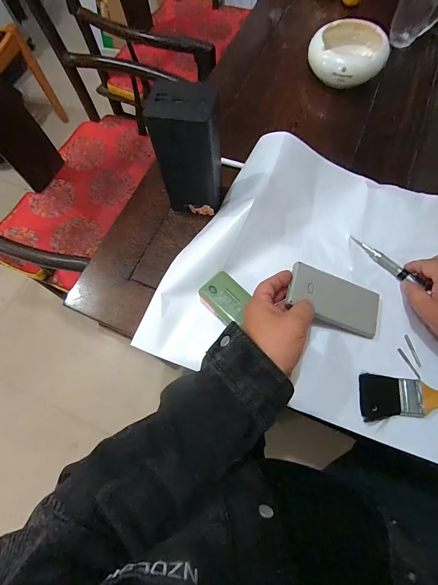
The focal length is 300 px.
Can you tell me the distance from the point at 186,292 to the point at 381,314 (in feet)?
0.945

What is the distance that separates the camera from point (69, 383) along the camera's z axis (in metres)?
1.328

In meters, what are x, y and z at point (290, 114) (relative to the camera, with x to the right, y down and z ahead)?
(0.139, -0.350, 0.580)

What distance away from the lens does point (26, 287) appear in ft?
4.335

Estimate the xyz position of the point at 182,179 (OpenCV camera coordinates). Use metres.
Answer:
(-0.059, -0.184, 0.480)

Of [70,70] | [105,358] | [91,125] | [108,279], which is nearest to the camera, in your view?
[108,279]

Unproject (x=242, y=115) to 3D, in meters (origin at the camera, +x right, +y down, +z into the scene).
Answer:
(0.048, -0.362, 0.606)

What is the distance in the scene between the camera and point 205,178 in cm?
47.3

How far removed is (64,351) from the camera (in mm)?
1353

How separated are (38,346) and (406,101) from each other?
1.529m

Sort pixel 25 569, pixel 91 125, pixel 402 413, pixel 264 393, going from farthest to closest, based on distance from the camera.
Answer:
pixel 91 125
pixel 402 413
pixel 264 393
pixel 25 569

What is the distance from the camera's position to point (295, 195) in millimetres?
482

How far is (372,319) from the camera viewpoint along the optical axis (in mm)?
420

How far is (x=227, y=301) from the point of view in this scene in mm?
422

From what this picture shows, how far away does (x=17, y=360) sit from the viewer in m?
1.296

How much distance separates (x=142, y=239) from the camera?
50.6cm

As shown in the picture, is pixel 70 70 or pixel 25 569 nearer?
pixel 25 569

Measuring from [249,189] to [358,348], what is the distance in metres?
0.289

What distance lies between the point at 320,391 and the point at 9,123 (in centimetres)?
98.3

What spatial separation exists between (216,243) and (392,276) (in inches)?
10.62

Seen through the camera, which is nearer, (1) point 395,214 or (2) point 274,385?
(2) point 274,385

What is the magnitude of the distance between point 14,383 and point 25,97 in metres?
1.486
